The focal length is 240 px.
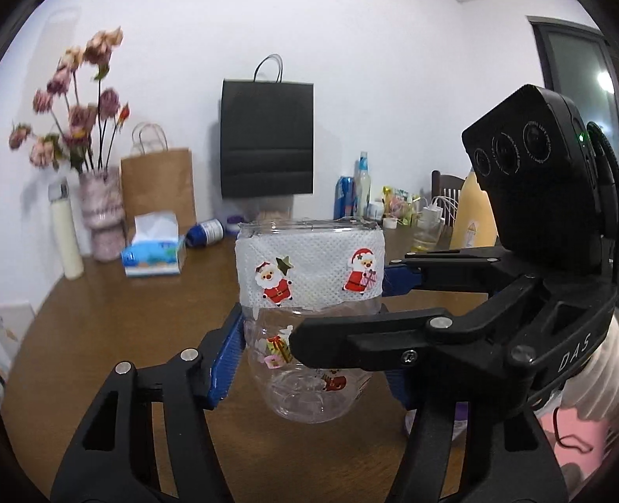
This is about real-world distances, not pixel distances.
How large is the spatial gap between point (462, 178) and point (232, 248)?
1.50 meters

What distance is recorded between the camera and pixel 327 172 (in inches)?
33.38

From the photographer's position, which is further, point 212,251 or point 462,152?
point 462,152

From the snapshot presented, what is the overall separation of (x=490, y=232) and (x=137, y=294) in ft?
2.79

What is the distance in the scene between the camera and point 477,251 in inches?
5.25

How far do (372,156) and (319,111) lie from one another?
29.8 cm

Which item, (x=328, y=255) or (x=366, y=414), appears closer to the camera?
(x=328, y=255)

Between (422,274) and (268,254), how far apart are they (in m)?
0.10

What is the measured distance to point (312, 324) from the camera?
0.08 meters

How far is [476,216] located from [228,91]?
2.396 feet

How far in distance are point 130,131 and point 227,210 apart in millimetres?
409

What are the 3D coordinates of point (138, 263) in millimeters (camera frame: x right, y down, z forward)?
(-362, 27, 417)

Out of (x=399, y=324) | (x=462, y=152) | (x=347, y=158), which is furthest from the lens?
(x=462, y=152)

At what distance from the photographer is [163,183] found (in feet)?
1.78

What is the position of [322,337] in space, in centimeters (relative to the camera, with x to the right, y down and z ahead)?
(0.4, 2.8, 7.6)

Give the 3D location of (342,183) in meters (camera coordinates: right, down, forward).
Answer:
(0.122, -0.251, 0.861)

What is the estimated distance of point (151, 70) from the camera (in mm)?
431

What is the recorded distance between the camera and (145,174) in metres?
0.52

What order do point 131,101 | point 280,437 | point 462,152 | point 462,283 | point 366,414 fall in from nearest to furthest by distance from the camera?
point 462,283 → point 280,437 → point 366,414 → point 131,101 → point 462,152

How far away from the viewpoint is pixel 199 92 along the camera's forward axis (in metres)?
0.54

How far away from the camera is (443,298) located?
1.368ft

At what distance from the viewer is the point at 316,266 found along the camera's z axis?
0.09 meters

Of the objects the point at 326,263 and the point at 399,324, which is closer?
the point at 399,324
